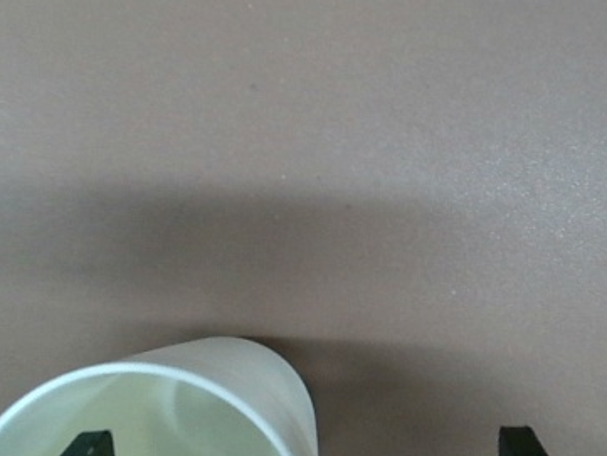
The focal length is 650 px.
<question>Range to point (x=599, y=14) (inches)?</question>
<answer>7.7 in.</answer>
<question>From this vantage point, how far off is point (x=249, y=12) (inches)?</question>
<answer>8.2 in.</answer>
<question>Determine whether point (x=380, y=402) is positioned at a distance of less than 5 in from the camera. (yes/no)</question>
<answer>No.</answer>
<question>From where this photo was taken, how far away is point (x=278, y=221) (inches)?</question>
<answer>8.3 in.</answer>
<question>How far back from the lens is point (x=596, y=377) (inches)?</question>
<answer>7.8 in.</answer>
